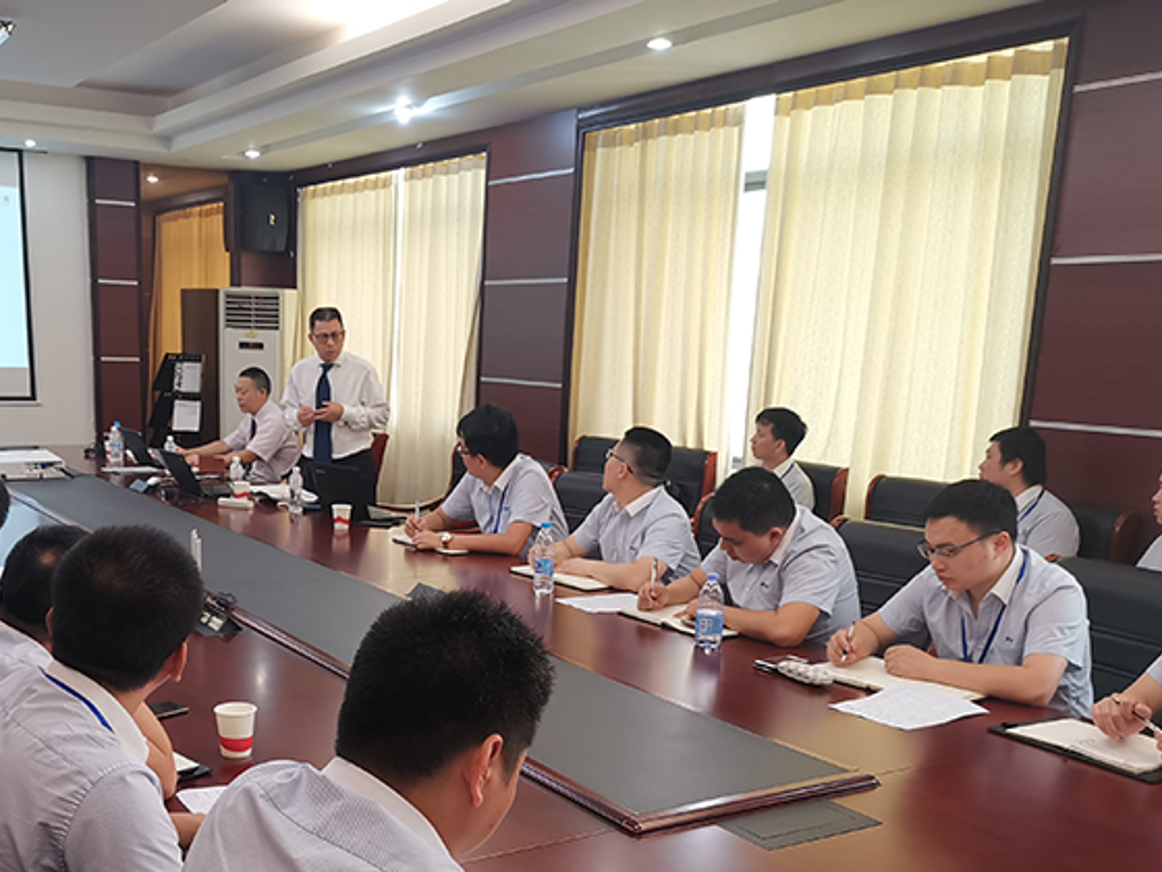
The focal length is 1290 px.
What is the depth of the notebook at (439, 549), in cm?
479.0
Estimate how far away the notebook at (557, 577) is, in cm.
432.4
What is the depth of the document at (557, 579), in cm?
432.4
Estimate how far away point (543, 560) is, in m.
3.90
